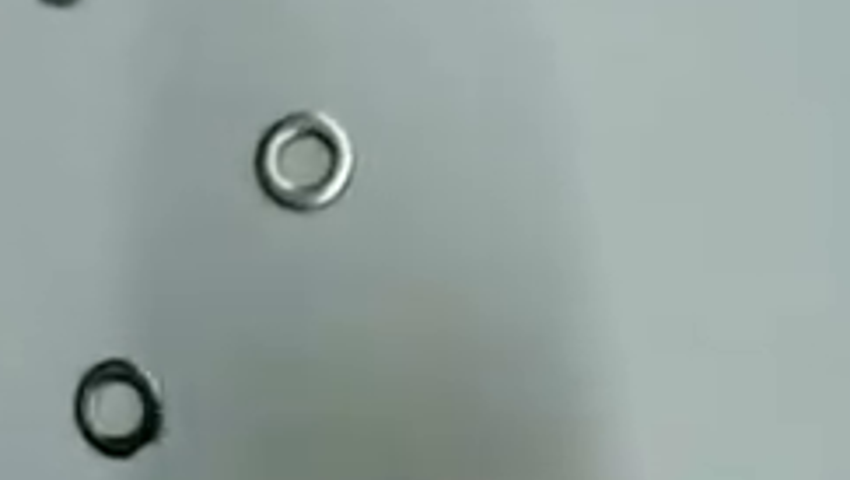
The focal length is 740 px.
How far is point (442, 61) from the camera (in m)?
0.147
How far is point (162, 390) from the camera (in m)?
0.133
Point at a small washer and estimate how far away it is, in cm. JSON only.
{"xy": [302, 131], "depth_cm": 14.4}
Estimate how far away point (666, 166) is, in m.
0.141
